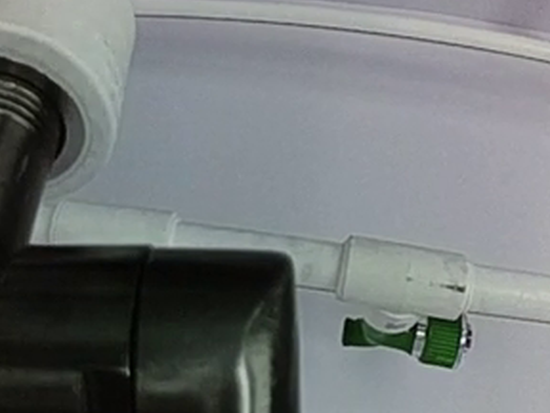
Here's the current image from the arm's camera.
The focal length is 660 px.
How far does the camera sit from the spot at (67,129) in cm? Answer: About 9.3 cm
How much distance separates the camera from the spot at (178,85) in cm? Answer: About 82.3 cm
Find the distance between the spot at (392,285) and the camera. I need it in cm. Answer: About 31.2 cm
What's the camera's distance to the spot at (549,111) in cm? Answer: About 81.2 cm
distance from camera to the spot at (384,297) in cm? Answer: About 31.5 cm
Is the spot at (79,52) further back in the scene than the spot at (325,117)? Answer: No
